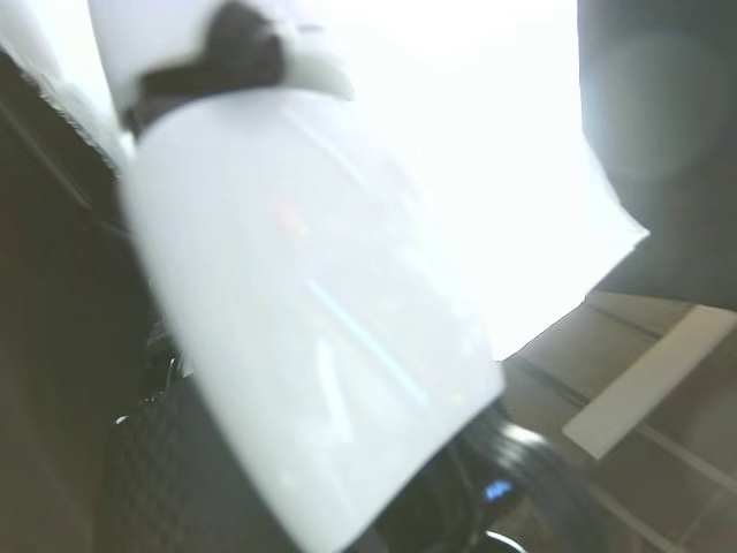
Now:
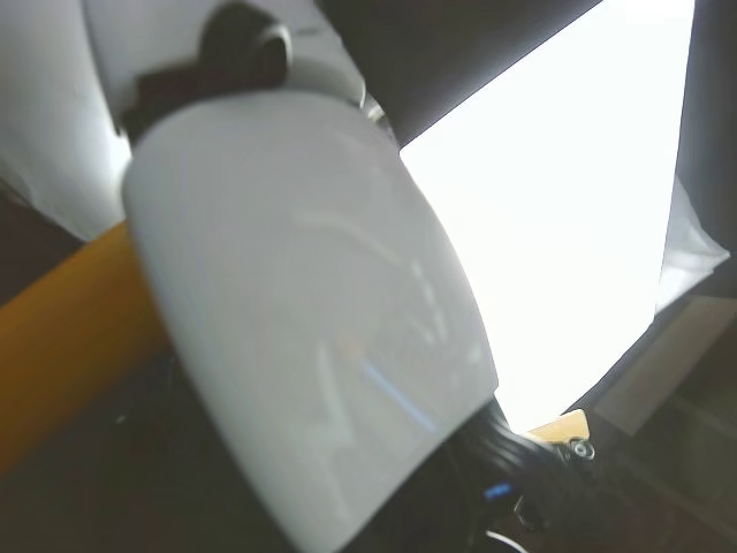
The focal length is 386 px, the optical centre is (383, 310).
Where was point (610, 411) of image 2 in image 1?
[578, 433]
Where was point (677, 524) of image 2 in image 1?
out of view
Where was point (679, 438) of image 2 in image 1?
[645, 466]
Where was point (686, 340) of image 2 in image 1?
[659, 369]
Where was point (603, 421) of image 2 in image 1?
[572, 443]
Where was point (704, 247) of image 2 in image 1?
[625, 221]
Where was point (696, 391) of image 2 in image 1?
[664, 420]
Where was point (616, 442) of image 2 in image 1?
[584, 466]
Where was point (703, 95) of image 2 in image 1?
[596, 64]
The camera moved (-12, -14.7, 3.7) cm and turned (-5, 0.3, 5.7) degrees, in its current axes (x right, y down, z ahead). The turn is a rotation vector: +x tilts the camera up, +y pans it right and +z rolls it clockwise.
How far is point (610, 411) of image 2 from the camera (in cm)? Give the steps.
In image 1: (578, 433)
Lens distortion: small
Corrected for the turn = (578, 433) rotated by (5, -0.3, -5.7) degrees = (581, 377)
Shift in y = 377 - 411 = -34 px
Pixels from centre = 377 - 310 = 67 px
Depth = (focal length × move down - pixels from centre × move ahead) / shift = (386 × (-14.7) - 67 × 3.7) / (-34) = (-5674.2 - 247.9) / (-34) = -5922.1 / (-34) = 174.2 cm
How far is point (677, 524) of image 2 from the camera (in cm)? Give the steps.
In image 1: out of view, so can't triangulate
Depth by eye ≈ 153.4 cm
